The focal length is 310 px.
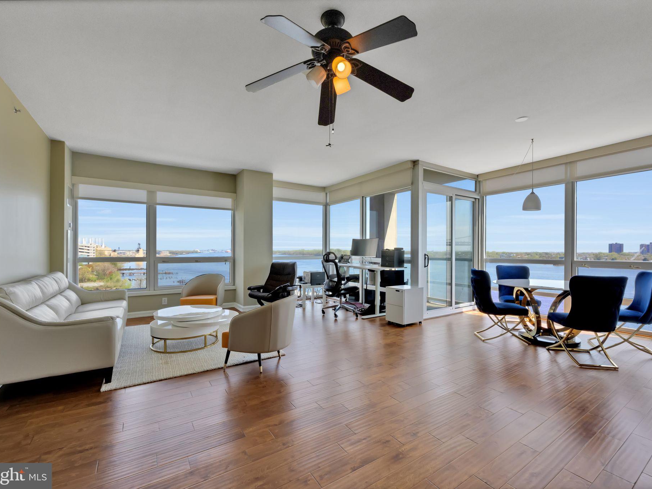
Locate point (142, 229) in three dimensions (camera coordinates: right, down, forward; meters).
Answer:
(-3.45, -0.29, 5.97)

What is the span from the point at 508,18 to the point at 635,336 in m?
4.95

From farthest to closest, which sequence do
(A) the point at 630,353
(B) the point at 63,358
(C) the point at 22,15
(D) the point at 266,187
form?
(D) the point at 266,187
(A) the point at 630,353
(B) the point at 63,358
(C) the point at 22,15

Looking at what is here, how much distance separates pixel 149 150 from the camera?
518 centimetres

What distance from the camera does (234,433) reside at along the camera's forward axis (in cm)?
216

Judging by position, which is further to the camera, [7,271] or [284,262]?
[284,262]

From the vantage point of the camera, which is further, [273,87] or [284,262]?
[284,262]

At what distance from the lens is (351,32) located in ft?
7.41

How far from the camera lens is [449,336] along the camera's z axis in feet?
14.8

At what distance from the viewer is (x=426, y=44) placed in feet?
7.68

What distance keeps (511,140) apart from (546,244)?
2.15 metres

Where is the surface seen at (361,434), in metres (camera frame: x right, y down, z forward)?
(0.25, 1.32, 2.12)

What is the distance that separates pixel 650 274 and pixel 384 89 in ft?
14.0

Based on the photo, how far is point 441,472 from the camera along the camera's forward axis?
1.74 metres

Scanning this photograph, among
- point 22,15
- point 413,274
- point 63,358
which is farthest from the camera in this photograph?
point 413,274

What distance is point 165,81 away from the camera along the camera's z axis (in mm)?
2988

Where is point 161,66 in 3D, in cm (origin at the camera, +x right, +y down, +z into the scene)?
(-143, -155, 275)

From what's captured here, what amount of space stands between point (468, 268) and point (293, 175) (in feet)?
14.2

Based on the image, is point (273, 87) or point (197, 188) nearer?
point (273, 87)

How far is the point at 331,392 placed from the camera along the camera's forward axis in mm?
2747

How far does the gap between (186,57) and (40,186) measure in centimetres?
322

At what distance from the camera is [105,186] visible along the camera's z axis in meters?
5.56

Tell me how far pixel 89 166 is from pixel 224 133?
288 cm
